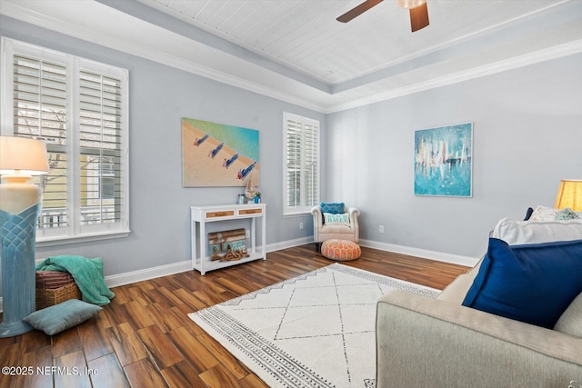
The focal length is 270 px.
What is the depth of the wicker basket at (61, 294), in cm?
230.5
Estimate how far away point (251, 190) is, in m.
4.109
